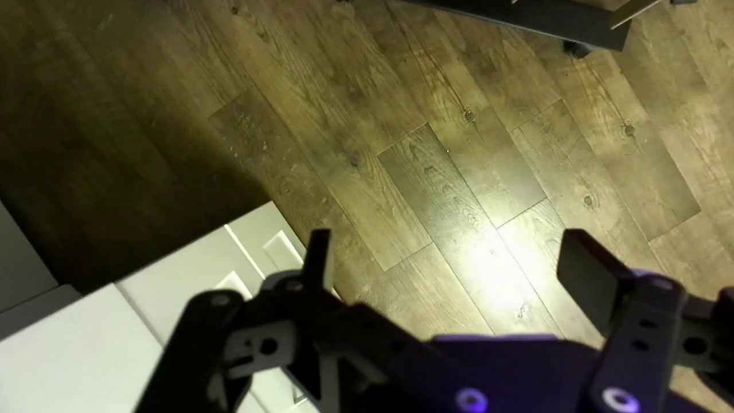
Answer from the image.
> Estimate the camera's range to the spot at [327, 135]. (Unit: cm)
Roughly 111.1 cm.
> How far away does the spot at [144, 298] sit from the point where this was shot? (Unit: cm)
Roughly 45.2 cm.
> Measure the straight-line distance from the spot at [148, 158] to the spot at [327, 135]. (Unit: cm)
Roughly 47.9 cm.
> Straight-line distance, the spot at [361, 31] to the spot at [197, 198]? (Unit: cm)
Roughly 61.6 cm.
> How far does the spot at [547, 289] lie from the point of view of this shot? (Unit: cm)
Roughly 116.1 cm.
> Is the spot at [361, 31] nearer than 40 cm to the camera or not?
No.
